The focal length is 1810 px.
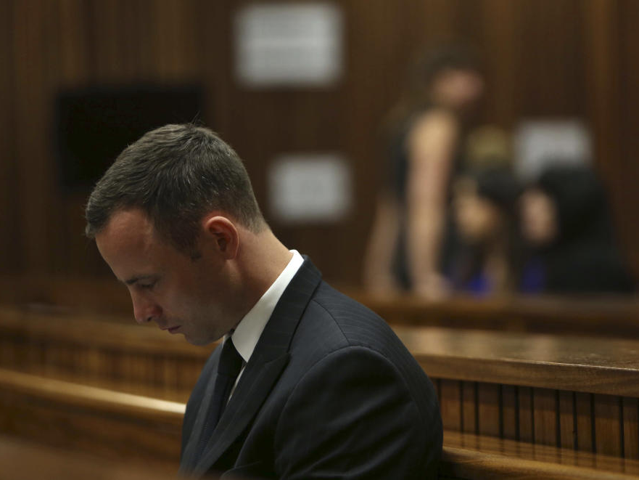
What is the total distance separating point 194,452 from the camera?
237cm

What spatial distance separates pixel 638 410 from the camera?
2320mm

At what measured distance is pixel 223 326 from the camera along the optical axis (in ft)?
7.52

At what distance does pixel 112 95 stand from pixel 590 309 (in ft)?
17.3

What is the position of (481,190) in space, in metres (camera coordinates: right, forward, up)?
(0.65, 7.22, 0.20)

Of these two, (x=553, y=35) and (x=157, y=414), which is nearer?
(x=157, y=414)

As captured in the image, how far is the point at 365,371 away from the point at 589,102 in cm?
796

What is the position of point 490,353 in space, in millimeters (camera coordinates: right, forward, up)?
(253, 2681, -167)

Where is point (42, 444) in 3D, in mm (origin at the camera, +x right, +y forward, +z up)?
(-629, 4118, -464)

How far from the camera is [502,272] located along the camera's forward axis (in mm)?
7413

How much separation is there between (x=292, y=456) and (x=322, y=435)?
0.05m

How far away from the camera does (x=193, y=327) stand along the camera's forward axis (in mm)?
2291

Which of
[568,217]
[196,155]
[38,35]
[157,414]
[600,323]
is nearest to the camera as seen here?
[196,155]

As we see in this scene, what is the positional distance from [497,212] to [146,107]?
275 cm

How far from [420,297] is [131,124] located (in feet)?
13.6

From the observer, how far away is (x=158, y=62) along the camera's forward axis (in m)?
9.85

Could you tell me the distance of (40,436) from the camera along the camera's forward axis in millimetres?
4173

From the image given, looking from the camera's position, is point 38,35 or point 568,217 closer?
point 568,217

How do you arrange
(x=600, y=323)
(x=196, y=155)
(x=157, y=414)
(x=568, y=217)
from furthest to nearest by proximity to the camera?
1. (x=568, y=217)
2. (x=600, y=323)
3. (x=157, y=414)
4. (x=196, y=155)

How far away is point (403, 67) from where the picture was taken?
9.90 m

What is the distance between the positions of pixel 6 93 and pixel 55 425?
597 cm

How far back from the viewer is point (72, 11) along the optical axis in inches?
388

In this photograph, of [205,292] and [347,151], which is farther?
[347,151]
